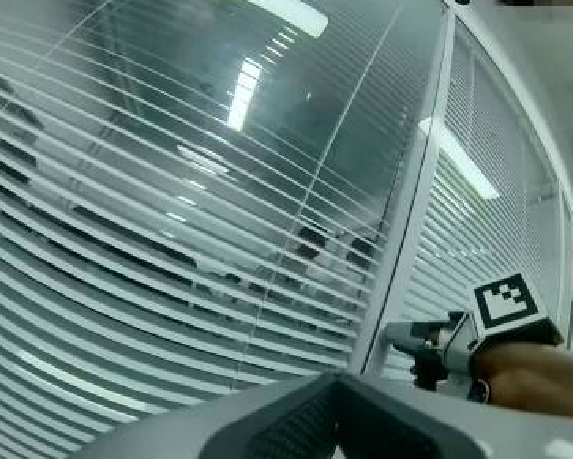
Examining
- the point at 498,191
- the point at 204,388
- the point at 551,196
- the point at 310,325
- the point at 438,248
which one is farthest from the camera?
the point at 551,196

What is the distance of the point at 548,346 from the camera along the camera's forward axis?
0.359ft

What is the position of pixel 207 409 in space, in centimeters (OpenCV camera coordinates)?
(-2.7, 5.5, 6.3)

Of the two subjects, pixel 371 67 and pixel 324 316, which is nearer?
pixel 324 316

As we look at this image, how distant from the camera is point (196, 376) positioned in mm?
252

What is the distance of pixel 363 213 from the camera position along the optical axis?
353mm

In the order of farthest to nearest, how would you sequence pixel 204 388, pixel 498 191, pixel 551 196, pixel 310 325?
pixel 551 196, pixel 498 191, pixel 310 325, pixel 204 388

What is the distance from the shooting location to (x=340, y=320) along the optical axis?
12.51 inches

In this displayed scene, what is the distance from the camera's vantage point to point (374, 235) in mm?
352

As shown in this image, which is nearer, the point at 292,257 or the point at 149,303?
the point at 149,303

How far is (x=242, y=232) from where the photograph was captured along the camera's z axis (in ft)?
0.966

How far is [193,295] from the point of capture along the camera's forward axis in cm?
26.9

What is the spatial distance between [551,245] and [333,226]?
1.050 metres

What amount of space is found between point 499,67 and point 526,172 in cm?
46.1

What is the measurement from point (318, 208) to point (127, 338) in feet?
0.941

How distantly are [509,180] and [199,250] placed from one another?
2.669ft

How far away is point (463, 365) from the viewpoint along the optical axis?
15.0 cm

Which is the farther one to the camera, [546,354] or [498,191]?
[498,191]

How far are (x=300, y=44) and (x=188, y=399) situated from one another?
21.22 inches

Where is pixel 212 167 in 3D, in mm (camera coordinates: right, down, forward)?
(-92, -76, 298)

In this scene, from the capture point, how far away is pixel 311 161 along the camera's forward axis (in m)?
0.341

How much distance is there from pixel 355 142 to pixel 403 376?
1.304 feet

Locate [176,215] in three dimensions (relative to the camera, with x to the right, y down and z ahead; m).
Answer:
(-0.129, -0.018, 0.279)
